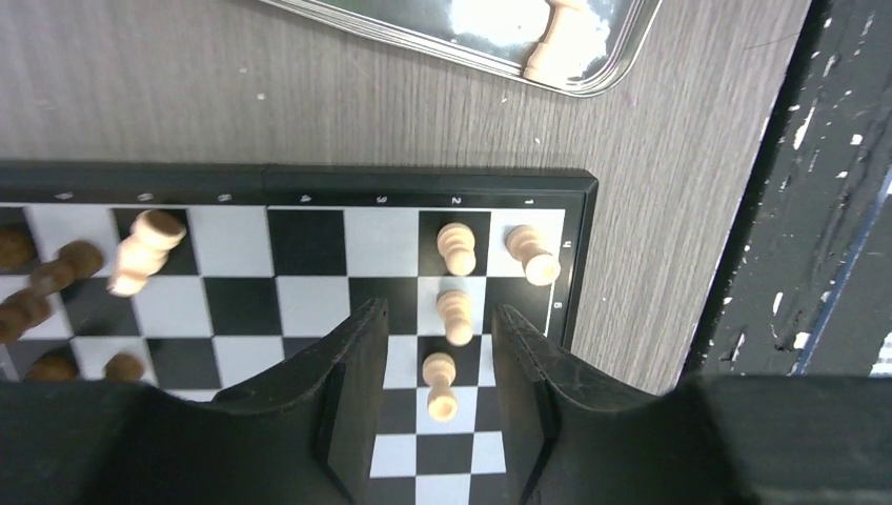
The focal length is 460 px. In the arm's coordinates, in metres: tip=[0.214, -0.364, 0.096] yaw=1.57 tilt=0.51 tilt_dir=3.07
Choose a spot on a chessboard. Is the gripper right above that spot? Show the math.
Chessboard: at (307, 241)
Spot straight below the gripper: (432, 248)
Gap right in the image: about -0.054 m
Gap up in the image: about 0.005 m
Image right, in the arm's axes = (cos(yaw), sin(yaw)) = (cos(1.57), sin(1.57)) = (0.001, 1.000)
Image up, in the arm's axes = (-sin(yaw), cos(yaw)) = (-1.000, 0.001)
Move = gap right * image right + gap up * image up = -0.054 * (0.001, 1.000) + 0.005 * (-1.000, 0.001) = (-0.005, -0.054) m
New position = tip + move = (0.214, -0.364) + (-0.005, -0.054) = (0.209, -0.418) m
Distance to move = sqrt((-0.005)^2 + (-0.054)^2) = 0.054 m
Lined up (within 0.02 m)? 0.054 >= 0.02, so no
